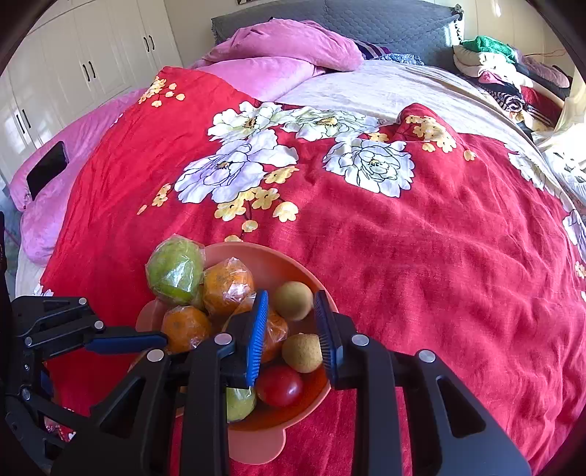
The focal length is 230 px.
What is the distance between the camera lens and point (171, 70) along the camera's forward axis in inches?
12.73

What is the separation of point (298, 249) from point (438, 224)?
0.132 m

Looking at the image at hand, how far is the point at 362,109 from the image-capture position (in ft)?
1.272

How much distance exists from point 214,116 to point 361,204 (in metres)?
0.335

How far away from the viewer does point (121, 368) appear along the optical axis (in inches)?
5.18

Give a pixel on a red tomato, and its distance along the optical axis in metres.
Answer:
(280,385), 0.107 metres

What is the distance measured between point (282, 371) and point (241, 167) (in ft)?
0.759

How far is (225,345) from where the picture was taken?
0.241 ft

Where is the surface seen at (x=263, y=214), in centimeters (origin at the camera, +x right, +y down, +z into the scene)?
(-2.4, -2.5, 20.5)

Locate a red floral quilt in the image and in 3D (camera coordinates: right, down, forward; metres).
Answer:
(421, 238), at (0.101, -0.002, 0.151)

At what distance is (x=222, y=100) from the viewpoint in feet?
1.179

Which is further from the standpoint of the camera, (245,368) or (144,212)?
(144,212)

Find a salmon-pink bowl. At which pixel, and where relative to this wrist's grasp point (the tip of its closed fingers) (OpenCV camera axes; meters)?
(264,256), offset (-0.020, -0.025, 0.034)

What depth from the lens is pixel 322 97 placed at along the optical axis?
1.517 ft

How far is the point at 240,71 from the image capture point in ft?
1.328

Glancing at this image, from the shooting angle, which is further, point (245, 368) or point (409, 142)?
point (409, 142)

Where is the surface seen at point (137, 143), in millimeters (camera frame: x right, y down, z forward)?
(-264, -171, 297)

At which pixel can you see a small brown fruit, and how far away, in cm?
[302,353], 11.4 cm

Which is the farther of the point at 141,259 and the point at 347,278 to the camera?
the point at 141,259

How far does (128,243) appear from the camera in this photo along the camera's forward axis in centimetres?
21.7

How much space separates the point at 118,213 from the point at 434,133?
472 millimetres

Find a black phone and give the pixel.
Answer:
(48, 168)
